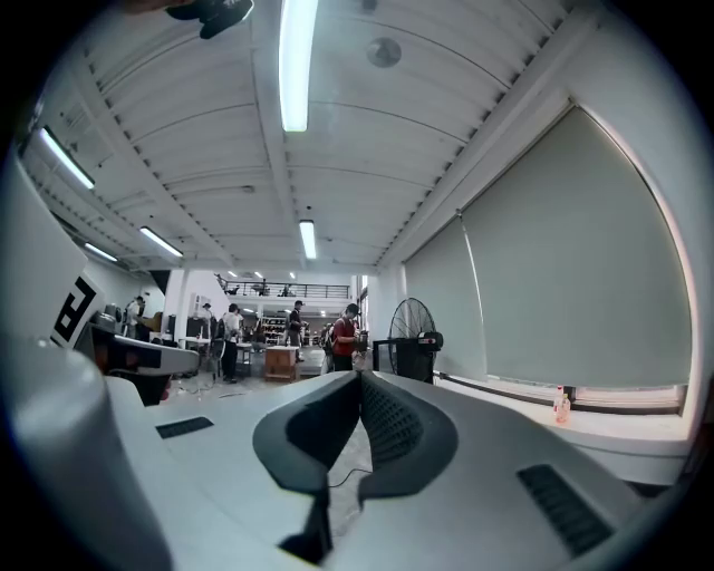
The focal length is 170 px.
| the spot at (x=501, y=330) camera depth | 145 centimeters. |
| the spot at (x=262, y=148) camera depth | 142 centimeters. |
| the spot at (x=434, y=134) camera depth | 137 centimeters. |
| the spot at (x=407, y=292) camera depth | 353 centimeters. |
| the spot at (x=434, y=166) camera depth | 179 centimeters. |
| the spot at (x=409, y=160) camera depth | 173 centimeters. |
